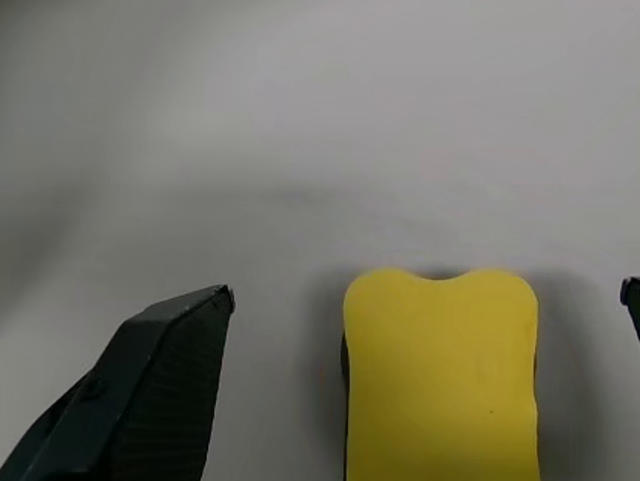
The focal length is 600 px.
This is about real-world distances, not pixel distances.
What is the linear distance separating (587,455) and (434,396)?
0.105 ft

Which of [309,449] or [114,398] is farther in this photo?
[309,449]

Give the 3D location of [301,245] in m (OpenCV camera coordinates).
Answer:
(-0.004, 0.001, 0.125)

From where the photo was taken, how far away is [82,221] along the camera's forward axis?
0.431ft

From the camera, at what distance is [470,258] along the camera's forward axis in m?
0.121

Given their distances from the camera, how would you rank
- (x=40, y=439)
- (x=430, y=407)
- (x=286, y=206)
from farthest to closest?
(x=286, y=206) > (x=430, y=407) > (x=40, y=439)

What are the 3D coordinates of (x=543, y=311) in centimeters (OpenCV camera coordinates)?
(4.4, 1.4, 11.4)

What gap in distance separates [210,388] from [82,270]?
51mm

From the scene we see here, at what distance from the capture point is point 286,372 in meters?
0.112

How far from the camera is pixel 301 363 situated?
0.113 meters

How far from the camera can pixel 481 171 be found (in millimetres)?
131

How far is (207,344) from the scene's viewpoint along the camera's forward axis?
89 mm

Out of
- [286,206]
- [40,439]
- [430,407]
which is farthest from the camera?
[286,206]

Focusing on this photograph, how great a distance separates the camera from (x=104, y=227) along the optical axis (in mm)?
130

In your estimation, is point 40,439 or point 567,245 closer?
point 40,439

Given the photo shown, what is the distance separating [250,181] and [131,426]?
2.95 inches

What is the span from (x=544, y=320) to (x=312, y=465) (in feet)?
0.169

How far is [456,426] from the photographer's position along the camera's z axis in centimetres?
9.1

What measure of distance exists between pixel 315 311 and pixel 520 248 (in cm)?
4.4

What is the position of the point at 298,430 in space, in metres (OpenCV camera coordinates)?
(-0.004, 0.034, 0.107)

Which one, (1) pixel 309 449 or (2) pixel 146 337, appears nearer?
(2) pixel 146 337

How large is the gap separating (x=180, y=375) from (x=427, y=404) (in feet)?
0.126

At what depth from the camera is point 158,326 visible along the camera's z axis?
78 millimetres
